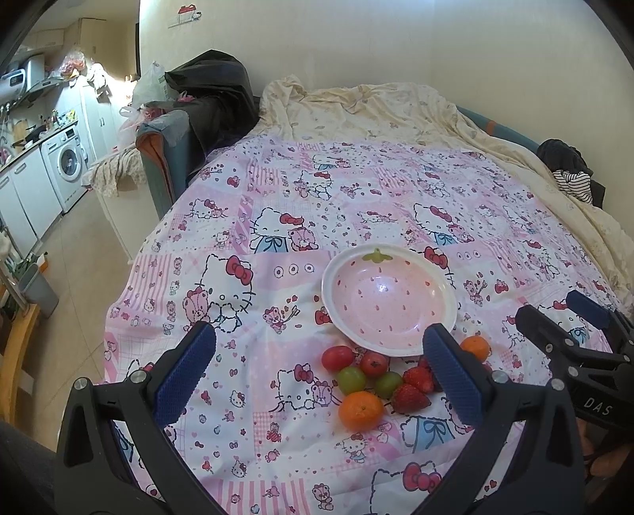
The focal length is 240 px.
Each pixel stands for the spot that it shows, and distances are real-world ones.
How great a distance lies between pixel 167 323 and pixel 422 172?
708 mm

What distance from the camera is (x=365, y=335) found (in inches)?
11.47

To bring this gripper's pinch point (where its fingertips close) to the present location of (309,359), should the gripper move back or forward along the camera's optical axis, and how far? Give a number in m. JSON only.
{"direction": "forward", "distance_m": 0.122}

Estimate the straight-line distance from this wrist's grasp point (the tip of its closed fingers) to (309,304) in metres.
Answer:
0.189

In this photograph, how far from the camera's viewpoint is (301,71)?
4.039 ft

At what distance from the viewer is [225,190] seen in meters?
0.454

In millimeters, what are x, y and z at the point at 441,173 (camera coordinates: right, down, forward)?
(380, -251, 659)

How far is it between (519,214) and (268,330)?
2.419 feet

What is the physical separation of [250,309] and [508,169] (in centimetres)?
104.7

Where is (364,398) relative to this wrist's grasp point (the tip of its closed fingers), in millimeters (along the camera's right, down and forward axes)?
(44, 103, 70)

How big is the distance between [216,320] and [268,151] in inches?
20.55

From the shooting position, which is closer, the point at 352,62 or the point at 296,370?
the point at 296,370

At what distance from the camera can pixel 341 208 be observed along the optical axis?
0.493 meters

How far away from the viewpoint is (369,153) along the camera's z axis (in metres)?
0.738

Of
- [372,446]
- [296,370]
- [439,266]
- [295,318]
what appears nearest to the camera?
[372,446]

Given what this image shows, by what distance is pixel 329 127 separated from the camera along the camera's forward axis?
1.021 meters

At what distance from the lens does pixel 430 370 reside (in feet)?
0.786

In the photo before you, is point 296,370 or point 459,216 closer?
point 296,370

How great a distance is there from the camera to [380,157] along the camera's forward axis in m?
0.706

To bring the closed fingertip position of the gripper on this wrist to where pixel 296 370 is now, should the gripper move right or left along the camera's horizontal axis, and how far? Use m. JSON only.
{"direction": "left", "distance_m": 0.023}

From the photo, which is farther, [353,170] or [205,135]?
[205,135]

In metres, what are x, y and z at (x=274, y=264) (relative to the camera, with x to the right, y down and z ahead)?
(-0.064, 0.015, 0.353)

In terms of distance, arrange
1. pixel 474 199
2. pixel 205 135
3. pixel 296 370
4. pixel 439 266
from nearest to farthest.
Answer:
1. pixel 296 370
2. pixel 439 266
3. pixel 474 199
4. pixel 205 135

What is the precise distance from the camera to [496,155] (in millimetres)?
806

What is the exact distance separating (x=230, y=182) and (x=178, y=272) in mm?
238

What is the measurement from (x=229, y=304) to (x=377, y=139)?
0.876 meters

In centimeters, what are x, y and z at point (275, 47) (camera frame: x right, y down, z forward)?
(-26.7, -128.7, 109.3)
